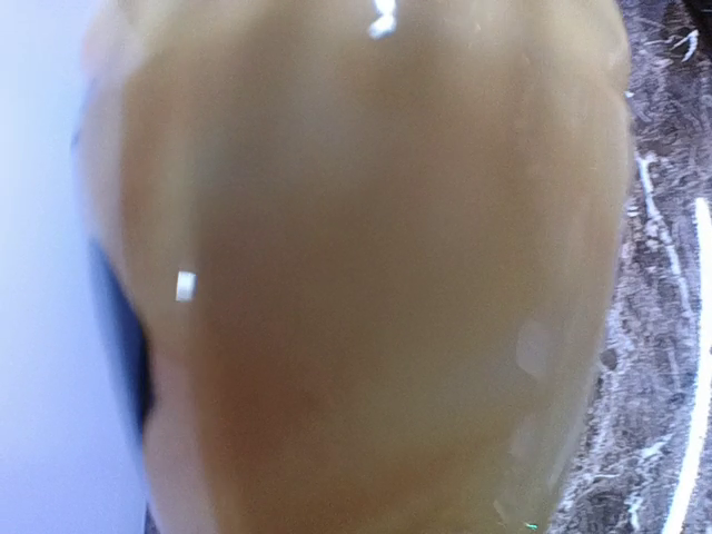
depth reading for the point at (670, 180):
23 centimeters
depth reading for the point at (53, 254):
43 centimeters
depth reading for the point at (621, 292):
24 centimeters
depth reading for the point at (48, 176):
42 centimeters
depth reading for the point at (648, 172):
24 centimeters
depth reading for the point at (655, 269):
23 centimeters
